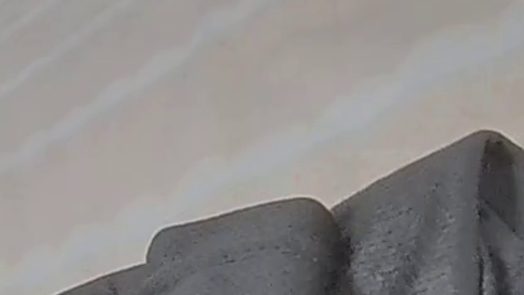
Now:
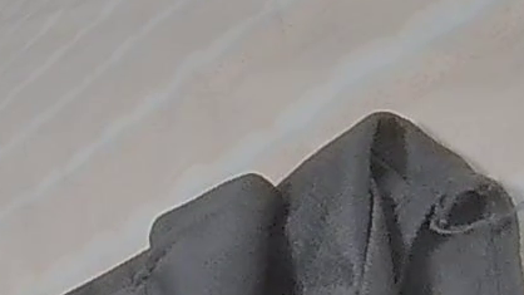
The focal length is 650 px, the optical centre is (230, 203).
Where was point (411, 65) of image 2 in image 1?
[516, 67]
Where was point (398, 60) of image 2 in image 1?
[497, 58]
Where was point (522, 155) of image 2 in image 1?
out of view
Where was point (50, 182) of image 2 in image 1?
[37, 148]
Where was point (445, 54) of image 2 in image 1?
out of view
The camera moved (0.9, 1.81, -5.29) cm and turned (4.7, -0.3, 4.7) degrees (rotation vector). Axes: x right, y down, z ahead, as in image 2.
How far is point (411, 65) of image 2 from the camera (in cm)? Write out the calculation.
In image 1: (516, 67)
Lens distortion: too large to triangulate
Depth by eye ≈ 20.1 cm
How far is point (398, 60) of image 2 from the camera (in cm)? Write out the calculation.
In image 1: (497, 58)
Lens distortion: too large to triangulate
Depth by eye ≈ 20.6 cm
